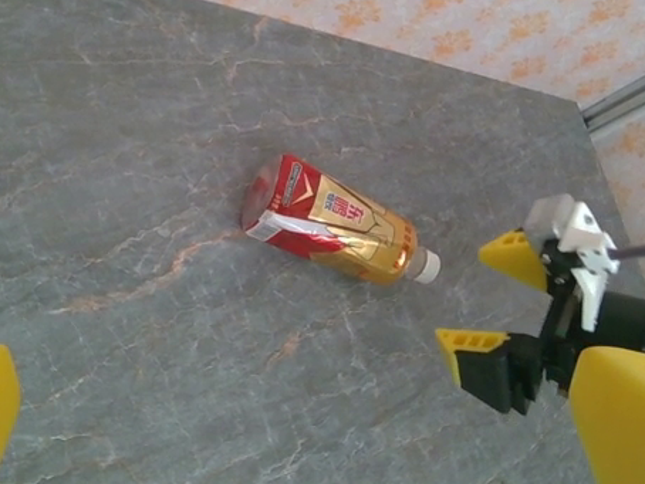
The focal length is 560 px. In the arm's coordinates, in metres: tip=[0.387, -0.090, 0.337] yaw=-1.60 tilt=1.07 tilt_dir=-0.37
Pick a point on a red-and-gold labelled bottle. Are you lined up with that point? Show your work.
Red-and-gold labelled bottle: at (297, 209)
Spot straight below the gripper: (21, 453)
Error right in the picture ≈ 0.157 m
Error up in the picture ≈ 0.174 m
Picture right, in the arm's axes = (cos(yaw), sin(yaw)) = (cos(-1.60), sin(-1.60)) = (-0.029, -1.000)
Picture up, in the arm's axes = (-sin(yaw), cos(yaw)) = (1.000, -0.029)
Move = error right · picture right + error up · picture up = 0.157 · (-0.029, -1.000) + 0.174 · (1.000, -0.029) = (0.169, -0.162) m
New position = tip + move = (0.387, -0.090) + (0.169, -0.162) = (0.556, -0.252) m
Length of the move = √(0.169² + (-0.162)²) = 0.234 m
Lined up (within 0.02 m)? 0.234 ≥ 0.02, so no
